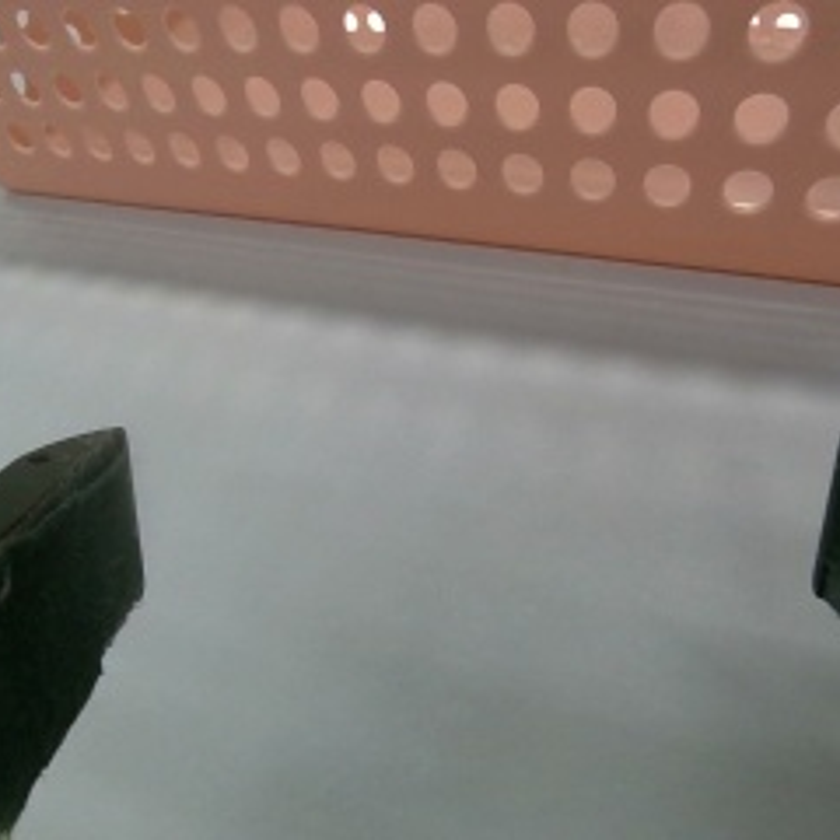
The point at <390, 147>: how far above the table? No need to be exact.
It's 3 cm up.

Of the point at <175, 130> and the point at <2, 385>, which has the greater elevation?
The point at <175, 130> is higher.

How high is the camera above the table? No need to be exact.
It's 12 cm up.

